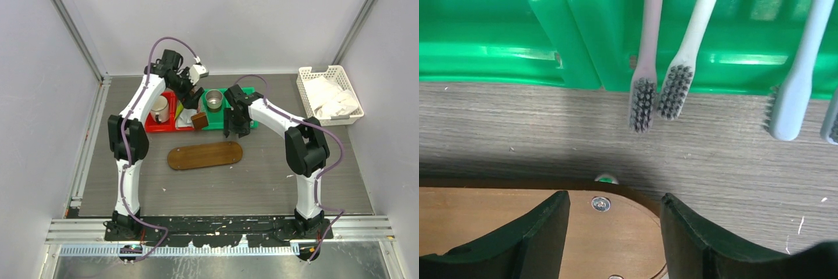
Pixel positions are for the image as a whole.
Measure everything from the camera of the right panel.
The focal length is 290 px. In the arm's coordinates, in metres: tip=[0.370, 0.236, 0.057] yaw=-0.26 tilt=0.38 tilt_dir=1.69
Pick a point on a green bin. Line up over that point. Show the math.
Green bin: pixel (473, 50)
Going straight down, the gripper lands at: (623, 156)
Error right in the image: about -0.057 m
Error up in the image: about 0.072 m
Image right, in the arm's axes = (cos(yaw), sin(yaw)) = (cos(-0.26), sin(-0.26)) = (0.966, -0.257)
Image up, in the arm's axes = (-sin(yaw), cos(yaw)) = (0.257, 0.966)
Move = error right * image right + error up * image up = -0.057 * (0.966, -0.257) + 0.072 * (0.257, 0.966) = (-0.037, 0.084) m
Goal = tip + move = (0.370, 0.236) + (-0.037, 0.084) = (0.333, 0.320) m
Distance to move = sqrt((-0.037)^2 + 0.084^2) = 0.092 m
Lined up to begin with (within 0.02 m)? 0.092 >= 0.02, so no
